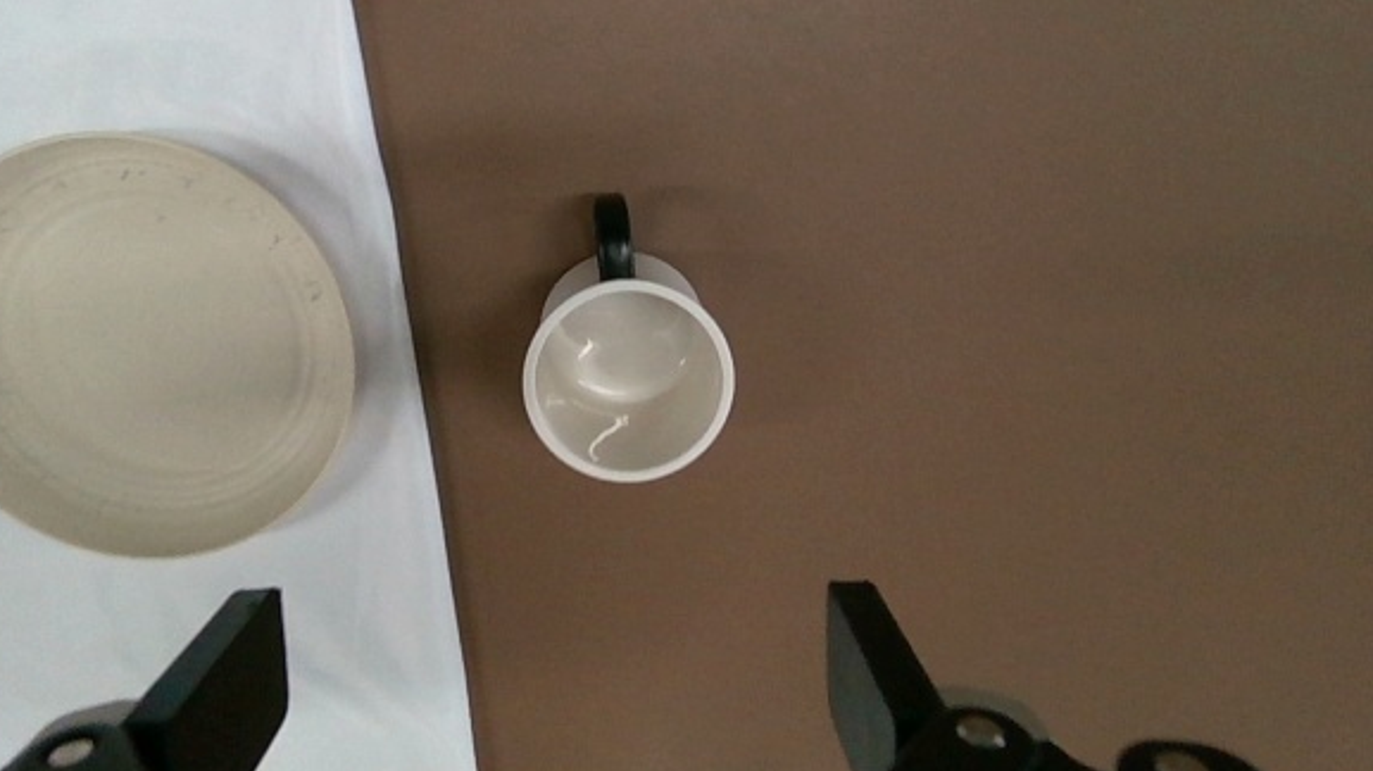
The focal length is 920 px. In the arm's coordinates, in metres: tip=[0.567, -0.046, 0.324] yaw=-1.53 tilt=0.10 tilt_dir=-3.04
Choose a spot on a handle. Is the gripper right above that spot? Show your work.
Handle: at (615, 232)
Spot straight below the gripper: (586, 245)
Gap right in the image ≈ 0.015 m
Gap up in the image ≈ 0.015 m
Image right, in the arm's axes = (cos(yaw), sin(yaw)) = (cos(-1.53), sin(-1.53)) = (0.041, -0.999)
Image up, in the arm's axes = (-sin(yaw), cos(yaw)) = (0.999, 0.041)
Move = gap right × image right + gap up × image up = 0.015 × (0.041, -0.999) + 0.015 × (0.999, 0.041) = (0.016, -0.014) m
Goal = tip + move = (0.567, -0.046) + (0.016, -0.014) = (0.583, -0.060) m
Distance to move = √(0.016² + (-0.014)²) = 0.021 m
Lined up (within 0.02 m)? 0.021 ≥ 0.02, so no
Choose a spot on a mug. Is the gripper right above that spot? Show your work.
Mug: at (629, 362)
Spot straight below the gripper: (586, 245)
Gap right in the image ≈ 0.021 m
Gap up in the image ≈ -0.062 m
Image right, in the arm's axes = (cos(yaw), sin(yaw)) = (cos(-1.53), sin(-1.53)) = (0.041, -0.999)
Image up, in the arm's axes = (-sin(yaw), cos(yaw)) = (0.999, 0.041)
Move = gap right × image right + gap up × image up = 0.021 × (0.041, -0.999) + (-0.062) × (0.999, 0.041) = (-0.061, -0.024) m
Goal = tip + move = (0.567, -0.046) + (-0.061, -0.024) = (0.506, -0.070) m
Distance to move = √((-0.061)² + (-0.024)²) = 0.066 m
Lined up (within 0.02 m)? 0.066 ≥ 0.02, so no
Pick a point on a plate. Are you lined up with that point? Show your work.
Plate: at (122, 320)
Spot straight below the gripper: (586, 245)
Gap right in the image ≈ -0.244 m
Gap up in the image ≈ -0.034 m
Image right, in the arm's axes = (cos(yaw), sin(yaw)) = (cos(-1.53), sin(-1.53)) = (0.041, -0.999)
Image up, in the arm's axes = (-sin(yaw), cos(yaw)) = (0.999, 0.041)
Move = gap right × image right + gap up × image up = -0.244 × (0.041, -0.999) + (-0.034) × (0.999, 0.041) = (-0.044, 0.242) m
Goal = tip + move = (0.567, -0.046) + (-0.044, 0.242) = (0.523, 0.196) m
Distance to move = √((-0.044)² + 0.242²) = 0.246 m
Lined up (within 0.02 m)? 0.246 ≥ 0.02, so no
